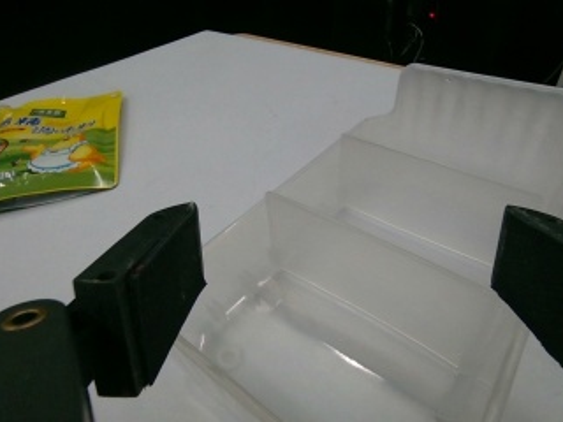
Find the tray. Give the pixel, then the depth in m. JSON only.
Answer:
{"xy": [435, 211], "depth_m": 0.236}

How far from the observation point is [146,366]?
72 millimetres

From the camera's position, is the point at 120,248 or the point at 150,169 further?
the point at 150,169

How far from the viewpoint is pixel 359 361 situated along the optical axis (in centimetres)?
19.4

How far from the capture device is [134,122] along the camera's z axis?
43.4 centimetres

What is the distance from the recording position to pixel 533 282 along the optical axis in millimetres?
79

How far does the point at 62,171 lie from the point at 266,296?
224 millimetres

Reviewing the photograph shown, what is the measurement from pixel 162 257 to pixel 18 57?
96.9 cm

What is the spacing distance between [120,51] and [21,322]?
107.0cm

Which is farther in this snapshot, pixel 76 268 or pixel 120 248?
pixel 76 268

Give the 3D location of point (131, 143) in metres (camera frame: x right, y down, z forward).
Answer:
(-0.150, -0.068, 0.398)

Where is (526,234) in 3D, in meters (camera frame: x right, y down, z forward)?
(0.055, 0.005, 0.081)

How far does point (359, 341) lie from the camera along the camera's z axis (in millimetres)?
202

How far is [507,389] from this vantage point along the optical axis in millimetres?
91

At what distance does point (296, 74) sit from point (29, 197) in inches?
12.67

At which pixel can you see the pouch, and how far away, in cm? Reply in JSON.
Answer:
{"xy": [32, 148], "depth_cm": 36.8}

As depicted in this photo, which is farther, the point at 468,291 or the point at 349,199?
the point at 349,199

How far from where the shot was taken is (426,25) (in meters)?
1.723

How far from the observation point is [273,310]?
0.224 m
